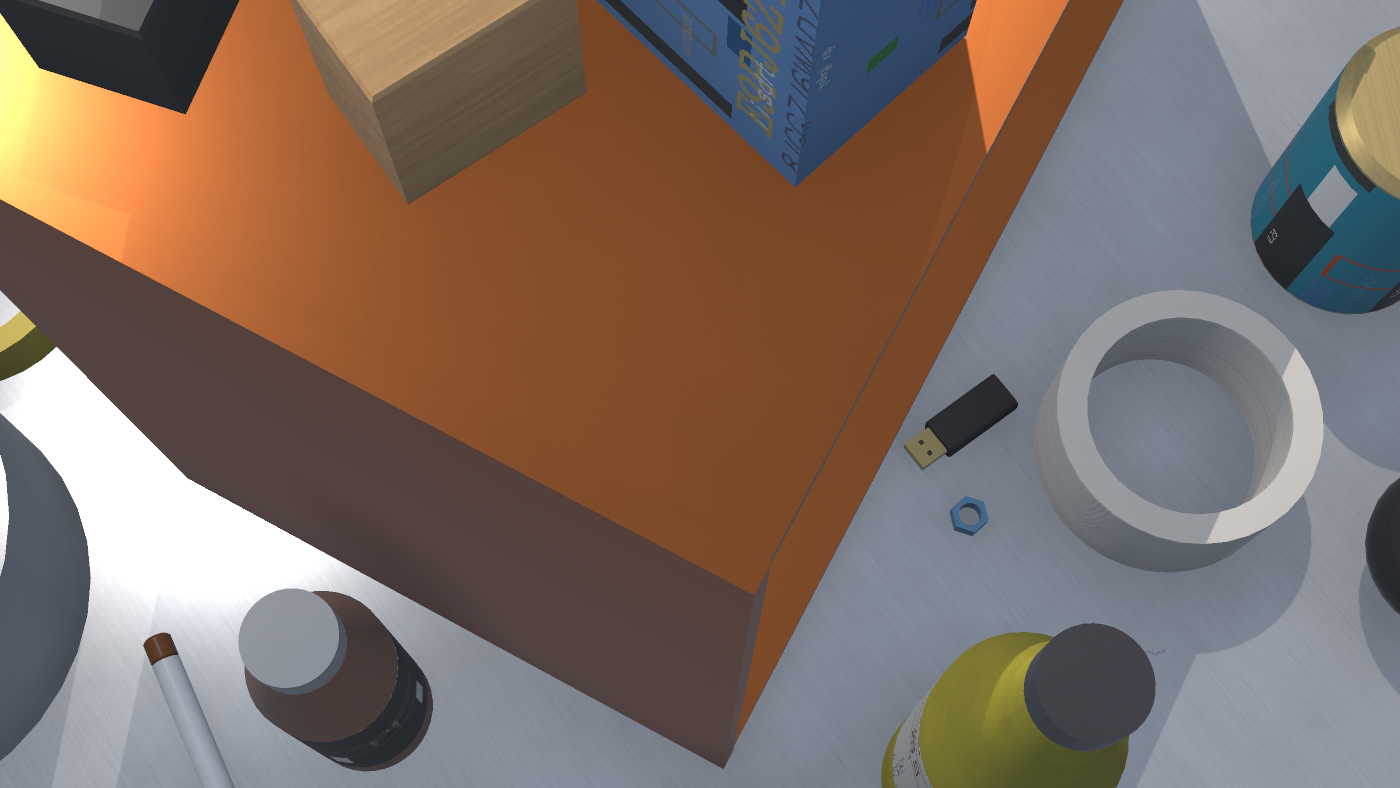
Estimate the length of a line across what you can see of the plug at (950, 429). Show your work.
Physical size ≈ 4.7 cm
Opposite edges: (912, 458), (1007, 389)
Size in the image = √((1007 − 912)² + (458 − 389)²) = 117 px
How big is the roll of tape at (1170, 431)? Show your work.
Physical size ≈ 10.7 cm
Opposite edges: (1060, 517), (1288, 340)
Size in the image = √((1288 − 1060)² + (517 − 340)²) = 289 px
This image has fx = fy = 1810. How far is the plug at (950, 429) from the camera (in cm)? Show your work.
Depth = focal length × physical size / size in the image = 1810 × 4.7 / 117 = 72.7 cm
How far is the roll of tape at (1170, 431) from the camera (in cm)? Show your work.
Depth = focal length × physical size / size in the image = 1810 × 10.7 / 289 = 67.0 cm
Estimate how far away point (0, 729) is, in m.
0.648
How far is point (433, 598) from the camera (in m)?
0.650
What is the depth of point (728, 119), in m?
0.398
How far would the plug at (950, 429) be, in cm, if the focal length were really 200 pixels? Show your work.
Depth = focal length × physical size / size in the image = 200 × 4.7 / 117 = 8.0 cm
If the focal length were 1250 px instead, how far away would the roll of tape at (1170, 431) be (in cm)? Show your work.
Depth = focal length × physical size / size in the image = 1250 × 10.7 / 289 = 46.3 cm
